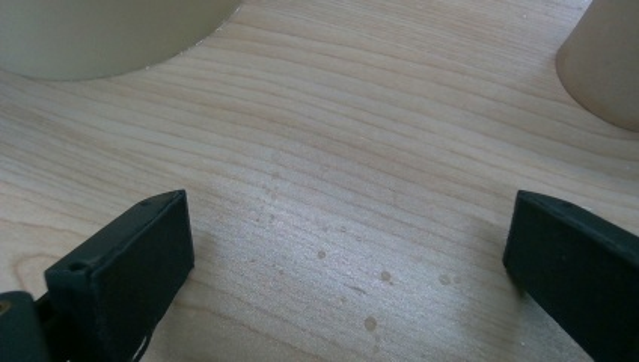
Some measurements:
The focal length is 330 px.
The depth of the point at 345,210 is 10.5 centimeters.
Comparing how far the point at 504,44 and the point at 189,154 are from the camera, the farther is the point at 504,44.
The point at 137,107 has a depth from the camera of 12.4 centimeters.
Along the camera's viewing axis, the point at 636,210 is 10.4 centimeters out.
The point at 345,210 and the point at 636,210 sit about 9.3 centimeters from each other.
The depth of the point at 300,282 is 9.5 centimeters.
